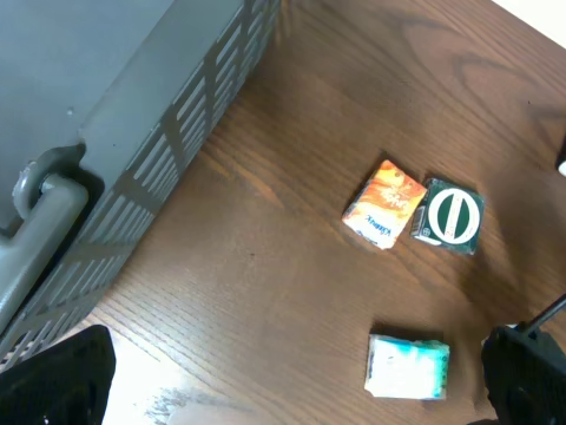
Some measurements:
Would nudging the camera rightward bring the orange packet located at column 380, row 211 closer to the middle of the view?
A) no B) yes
B

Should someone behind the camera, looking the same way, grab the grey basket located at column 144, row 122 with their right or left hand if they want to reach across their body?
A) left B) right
B

